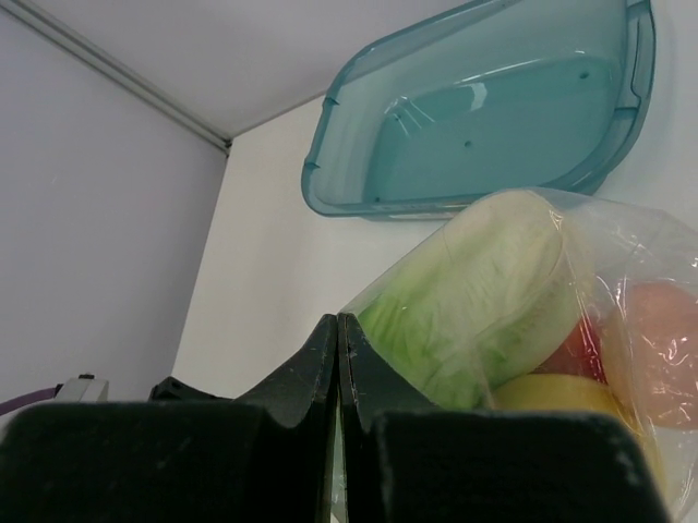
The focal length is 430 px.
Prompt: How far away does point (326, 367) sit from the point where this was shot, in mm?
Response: 96 millimeters

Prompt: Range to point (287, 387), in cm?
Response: 8.4 centimeters

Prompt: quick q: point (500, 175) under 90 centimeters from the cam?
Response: Yes

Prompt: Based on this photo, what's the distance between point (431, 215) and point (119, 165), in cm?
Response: 60.9 centimeters

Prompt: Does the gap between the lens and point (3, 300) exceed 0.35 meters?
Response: Yes

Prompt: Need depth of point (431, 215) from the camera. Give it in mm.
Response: 457 millimeters

